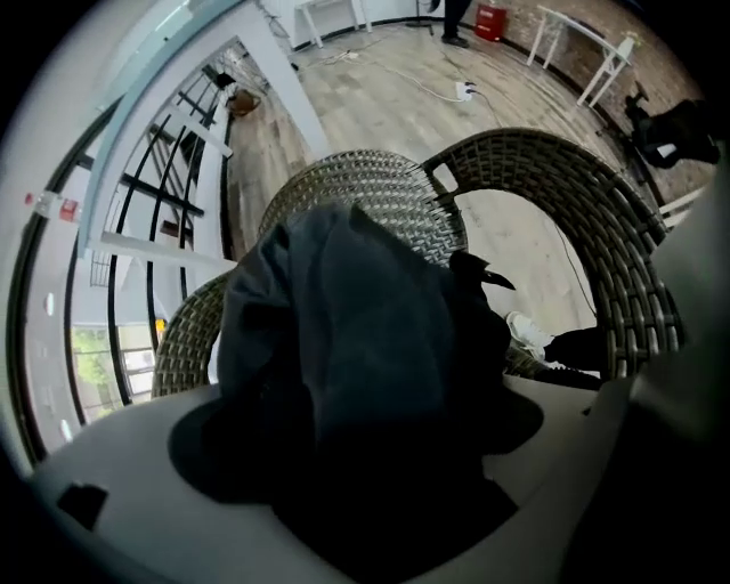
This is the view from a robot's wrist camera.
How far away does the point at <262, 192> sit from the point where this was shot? About 81.1 centimeters.
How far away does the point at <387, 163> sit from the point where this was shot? About 28.6 centimeters.
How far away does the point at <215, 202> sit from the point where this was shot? About 79.1 centimeters.
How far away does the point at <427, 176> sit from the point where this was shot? About 27.6 centimeters.
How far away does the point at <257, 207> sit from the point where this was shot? About 80.8 centimeters.
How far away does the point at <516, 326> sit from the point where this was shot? About 52.1 centimeters.
